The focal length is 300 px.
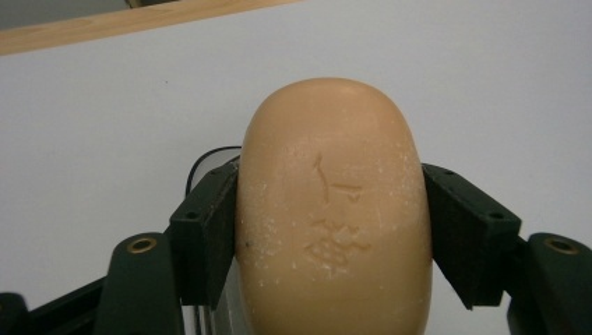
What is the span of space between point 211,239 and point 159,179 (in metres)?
0.162

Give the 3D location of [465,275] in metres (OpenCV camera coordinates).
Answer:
(0.041, 0.026, 0.073)

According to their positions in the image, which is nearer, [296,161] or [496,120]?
[296,161]

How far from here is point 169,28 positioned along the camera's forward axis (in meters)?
0.297

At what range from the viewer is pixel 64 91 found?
0.253m

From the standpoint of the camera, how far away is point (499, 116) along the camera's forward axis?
0.248 m

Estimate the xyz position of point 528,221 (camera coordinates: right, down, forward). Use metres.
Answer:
(0.156, 0.036, 0.202)

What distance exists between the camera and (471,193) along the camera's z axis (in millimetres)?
78

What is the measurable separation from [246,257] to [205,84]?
0.706ft

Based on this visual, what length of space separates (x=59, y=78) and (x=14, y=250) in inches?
5.95

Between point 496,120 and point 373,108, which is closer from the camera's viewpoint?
point 373,108

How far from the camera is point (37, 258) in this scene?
0.602 feet

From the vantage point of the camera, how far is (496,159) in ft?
0.741

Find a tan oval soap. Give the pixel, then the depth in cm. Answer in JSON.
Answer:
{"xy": [334, 215], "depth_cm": 7.3}

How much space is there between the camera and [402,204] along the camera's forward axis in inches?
3.01

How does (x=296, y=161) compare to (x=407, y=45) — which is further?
(x=407, y=45)

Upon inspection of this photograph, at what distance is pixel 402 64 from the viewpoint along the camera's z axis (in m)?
0.277

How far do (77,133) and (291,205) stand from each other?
0.231 meters
